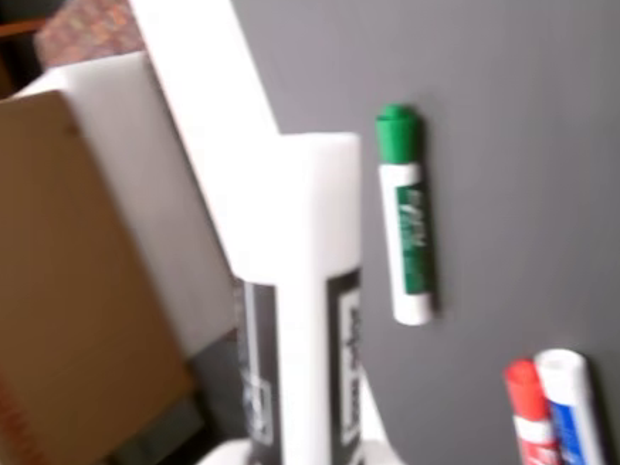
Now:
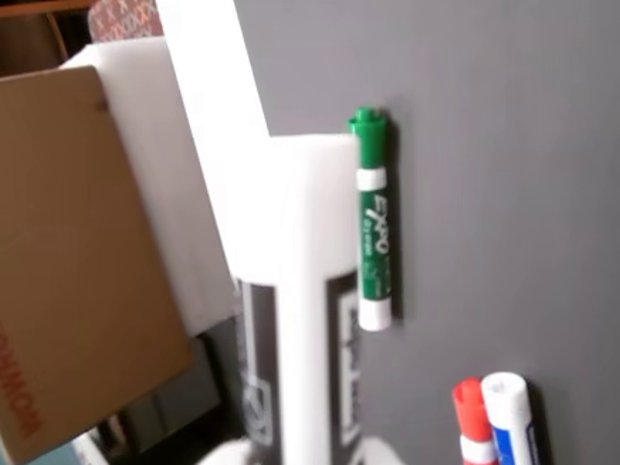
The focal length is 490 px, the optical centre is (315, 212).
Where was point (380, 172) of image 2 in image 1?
[413, 167]
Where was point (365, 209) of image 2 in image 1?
[400, 204]
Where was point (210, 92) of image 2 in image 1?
[209, 105]
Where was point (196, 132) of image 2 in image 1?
[193, 147]
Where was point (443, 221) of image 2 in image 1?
[483, 209]
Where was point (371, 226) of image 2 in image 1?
[407, 220]
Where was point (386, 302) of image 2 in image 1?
[427, 295]
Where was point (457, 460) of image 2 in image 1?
[512, 440]
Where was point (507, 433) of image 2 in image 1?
[568, 408]
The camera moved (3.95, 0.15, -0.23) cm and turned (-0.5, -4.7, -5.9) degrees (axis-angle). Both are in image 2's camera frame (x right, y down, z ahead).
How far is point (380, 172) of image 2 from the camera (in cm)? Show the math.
Same point in image 1: (413, 167)
Lens distortion: small
Without the rotation = (413, 167) rotated by (0.5, 4.7, 5.9) degrees = (460, 174)
Parallax in x = 460 - 380 = 80 px
Pixels from centre = 460 - 315 = 145 px
Depth = (focal length * move right - pixels from centre * move ahead) / parallax = (490 * 3.95 - 145 * (-0.23)) / 80 = (1935.5 - (-33.35)) / 80 = 1968.85 / 80 = 24.6 cm
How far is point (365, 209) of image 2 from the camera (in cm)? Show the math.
Same point in image 1: (400, 204)
Lens distortion: small
Without the rotation = (400, 204) rotated by (0.5, 4.7, 5.9) degrees = (443, 211)
Parallax in x = 443 - 365 = 78 px
Pixels from centre = 443 - 315 = 128 px
Depth = (focal length * move right - pixels from centre * move ahead) / parallax = (490 * 3.95 - 128 * (-0.23)) / 78 = (1935.5 - (-29.44)) / 78 = 1964.94 / 78 = 25.2 cm
